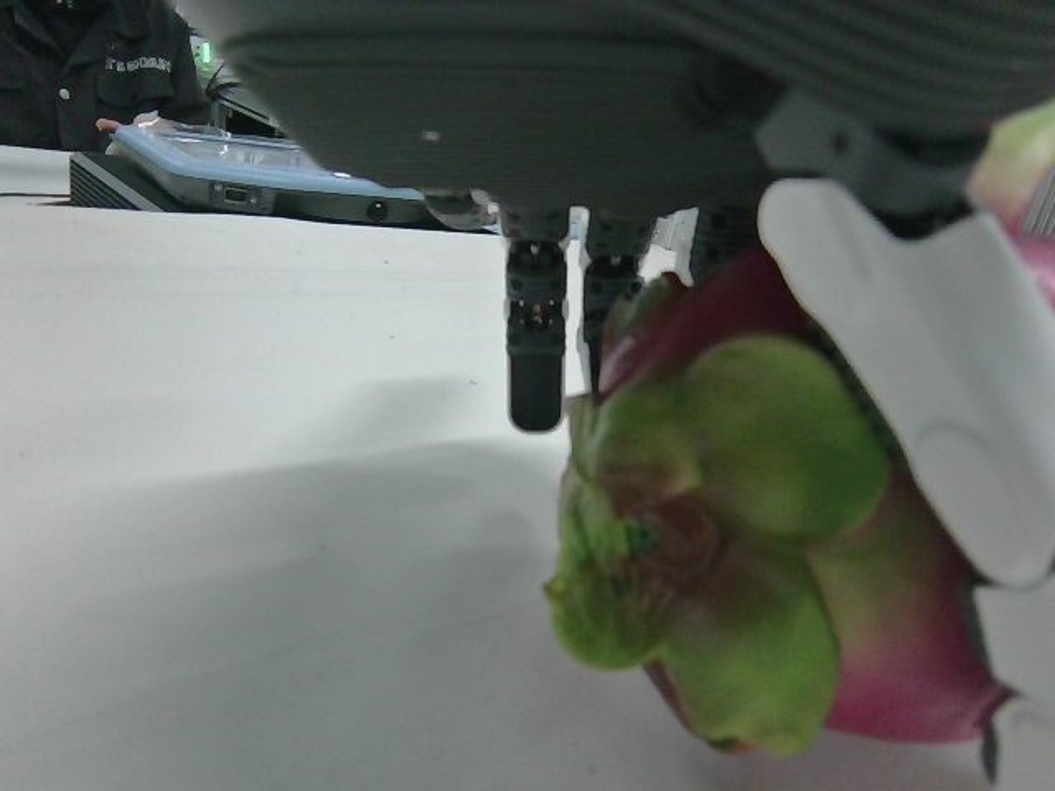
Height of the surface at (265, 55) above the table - 112 millimeters.
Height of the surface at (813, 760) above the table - 0 millimeters.
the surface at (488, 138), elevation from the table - 108 millimeters.
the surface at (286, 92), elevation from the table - 109 millimeters.
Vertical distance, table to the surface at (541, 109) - 113 millimeters.
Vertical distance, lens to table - 115 millimeters.
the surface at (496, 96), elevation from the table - 113 millimeters.
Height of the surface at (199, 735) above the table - 0 millimeters.
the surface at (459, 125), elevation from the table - 109 millimeters.
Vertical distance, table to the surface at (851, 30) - 124 millimeters.
